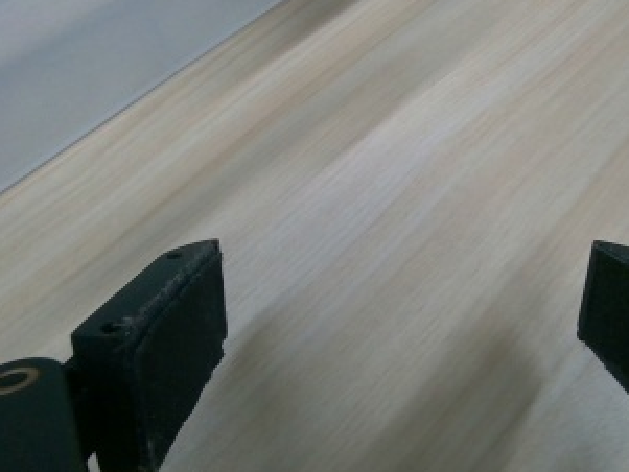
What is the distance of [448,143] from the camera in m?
0.140

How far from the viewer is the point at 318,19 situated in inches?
6.48

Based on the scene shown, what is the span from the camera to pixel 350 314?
0.120 m

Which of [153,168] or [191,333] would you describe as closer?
[191,333]

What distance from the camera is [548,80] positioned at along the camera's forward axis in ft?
0.486

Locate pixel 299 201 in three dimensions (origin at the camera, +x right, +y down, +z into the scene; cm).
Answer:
(-0.4, -1.0, 13.4)

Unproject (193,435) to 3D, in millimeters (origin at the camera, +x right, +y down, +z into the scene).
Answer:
(-28, 47, 111)

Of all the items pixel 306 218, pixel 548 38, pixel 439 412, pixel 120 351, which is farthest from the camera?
pixel 548 38

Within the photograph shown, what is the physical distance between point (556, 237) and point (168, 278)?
0.105 m

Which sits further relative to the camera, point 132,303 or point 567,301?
point 567,301

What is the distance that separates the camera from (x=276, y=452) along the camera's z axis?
0.354 ft

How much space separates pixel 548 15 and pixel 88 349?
0.181m

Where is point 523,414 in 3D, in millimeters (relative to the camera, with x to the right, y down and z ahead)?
(51, 44, 107)

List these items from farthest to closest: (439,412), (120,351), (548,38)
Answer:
(548,38), (439,412), (120,351)

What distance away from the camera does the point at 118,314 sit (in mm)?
69

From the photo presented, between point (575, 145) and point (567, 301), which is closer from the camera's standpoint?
point (567, 301)

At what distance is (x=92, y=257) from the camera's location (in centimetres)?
13.1

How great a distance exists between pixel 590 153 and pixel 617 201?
0.059 ft

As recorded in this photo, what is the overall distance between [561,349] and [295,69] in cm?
12.0

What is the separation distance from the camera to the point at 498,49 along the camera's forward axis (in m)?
0.155

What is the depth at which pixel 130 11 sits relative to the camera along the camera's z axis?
0.556ft

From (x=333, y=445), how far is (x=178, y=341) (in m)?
0.052

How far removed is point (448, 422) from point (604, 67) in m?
0.133
